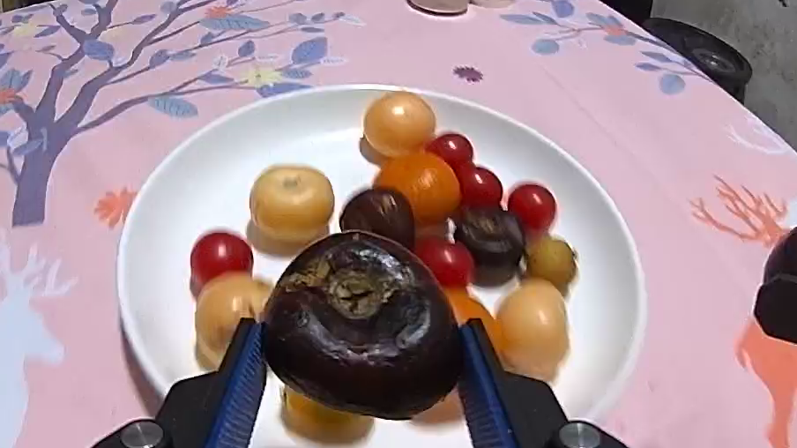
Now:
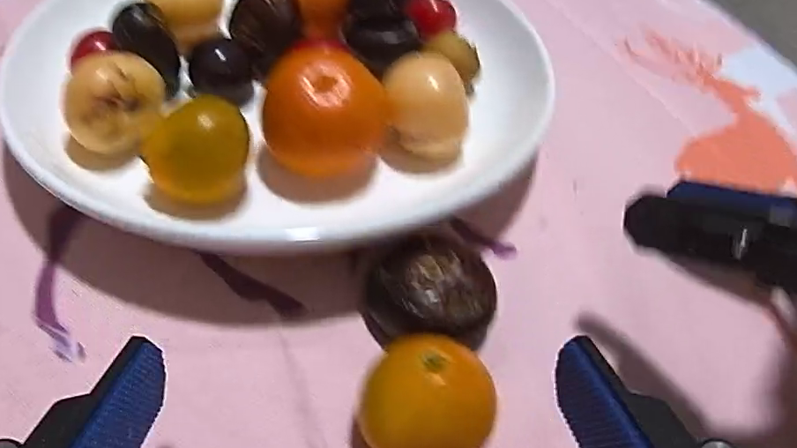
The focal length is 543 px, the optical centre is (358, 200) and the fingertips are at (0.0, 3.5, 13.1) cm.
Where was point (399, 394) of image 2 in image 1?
out of view
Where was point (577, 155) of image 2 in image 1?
[656, 354]
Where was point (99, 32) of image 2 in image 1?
[219, 233]
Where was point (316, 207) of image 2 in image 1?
[434, 432]
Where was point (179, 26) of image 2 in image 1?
[293, 229]
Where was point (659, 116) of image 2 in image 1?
[729, 286]
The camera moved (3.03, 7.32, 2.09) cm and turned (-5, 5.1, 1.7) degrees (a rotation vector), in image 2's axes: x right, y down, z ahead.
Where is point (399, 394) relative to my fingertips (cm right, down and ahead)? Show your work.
In image 1: out of view, so can't triangulate
Depth ≈ 12.8 cm
Right of the camera ≈ 1.0 cm
Down from the camera ≈ 4.8 cm
Offset = (right, down, depth) − fingertips = (1.0, 4.8, 12.8) − (0.0, 3.5, 13.1) = (1.0, 1.3, -0.3) cm
Between the fingers? maybe
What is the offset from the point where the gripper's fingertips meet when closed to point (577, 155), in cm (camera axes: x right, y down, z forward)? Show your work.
In image 1: (656, 354)
Lens distortion: too large to triangulate
Depth ≈ 24.8 cm
Right of the camera ≈ 10.7 cm
Down from the camera ≈ -2.2 cm
Offset = (right, down, depth) − fingertips = (10.7, -2.2, 24.8) − (0.0, 3.5, 13.1) = (10.7, -5.7, 11.7) cm
Between the fingers? no
